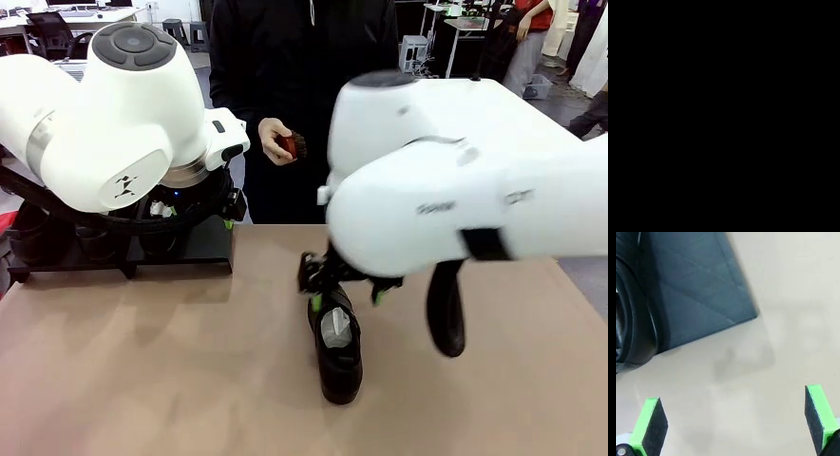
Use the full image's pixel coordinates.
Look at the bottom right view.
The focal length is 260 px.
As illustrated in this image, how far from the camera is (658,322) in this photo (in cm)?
32.0

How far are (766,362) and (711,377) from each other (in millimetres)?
82

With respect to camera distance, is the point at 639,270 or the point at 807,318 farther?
the point at 807,318

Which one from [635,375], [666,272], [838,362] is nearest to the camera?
[666,272]

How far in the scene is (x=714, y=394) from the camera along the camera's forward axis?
375 millimetres

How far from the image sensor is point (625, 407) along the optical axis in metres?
0.41

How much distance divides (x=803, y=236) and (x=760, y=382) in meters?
0.21

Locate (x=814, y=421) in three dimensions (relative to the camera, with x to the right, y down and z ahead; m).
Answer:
(0.041, 0.038, 0.119)

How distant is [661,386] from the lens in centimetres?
39.3

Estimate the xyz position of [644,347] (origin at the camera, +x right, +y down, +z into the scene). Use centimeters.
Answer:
(-8.6, 0.5, 26.4)

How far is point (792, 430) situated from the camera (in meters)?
0.35

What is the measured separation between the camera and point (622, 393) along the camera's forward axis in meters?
0.41

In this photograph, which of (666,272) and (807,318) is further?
(807,318)

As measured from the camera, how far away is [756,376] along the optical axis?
36.2 centimetres

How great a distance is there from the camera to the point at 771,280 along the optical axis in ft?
1.16

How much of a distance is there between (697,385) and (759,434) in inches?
4.50

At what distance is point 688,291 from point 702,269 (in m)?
0.03

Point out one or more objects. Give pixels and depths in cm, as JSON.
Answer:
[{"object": "stand", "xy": [694, 269], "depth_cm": 29.7}]
